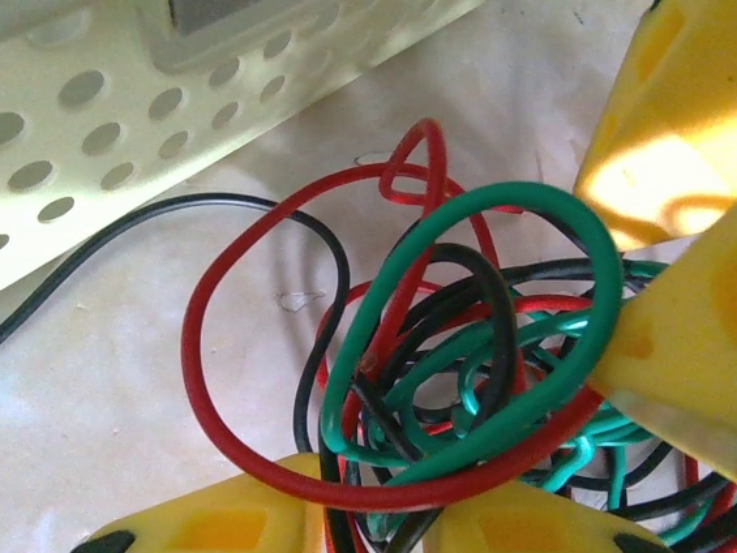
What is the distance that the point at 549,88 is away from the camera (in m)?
0.188

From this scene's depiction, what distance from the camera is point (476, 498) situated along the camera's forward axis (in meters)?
0.071

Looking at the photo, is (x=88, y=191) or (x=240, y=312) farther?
(x=240, y=312)

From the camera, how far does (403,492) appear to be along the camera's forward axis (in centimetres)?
6.5

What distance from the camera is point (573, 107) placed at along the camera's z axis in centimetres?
18.7

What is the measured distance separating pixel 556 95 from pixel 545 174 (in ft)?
0.114

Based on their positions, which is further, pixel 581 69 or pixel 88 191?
pixel 581 69

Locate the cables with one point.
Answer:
[457,367]

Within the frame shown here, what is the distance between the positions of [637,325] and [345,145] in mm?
120

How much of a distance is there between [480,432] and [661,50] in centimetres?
6.6

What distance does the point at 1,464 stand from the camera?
0.111 metres

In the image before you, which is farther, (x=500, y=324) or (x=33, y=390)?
(x=33, y=390)

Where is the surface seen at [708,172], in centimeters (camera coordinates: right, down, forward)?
(5.4, -1.6, 8.1)

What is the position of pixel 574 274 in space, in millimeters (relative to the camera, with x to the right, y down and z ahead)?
(50, 0, 125)

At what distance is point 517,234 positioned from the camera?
0.163m

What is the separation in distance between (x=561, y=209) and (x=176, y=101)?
3.22 inches

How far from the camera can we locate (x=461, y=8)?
0.588ft

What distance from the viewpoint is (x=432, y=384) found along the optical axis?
0.139 metres
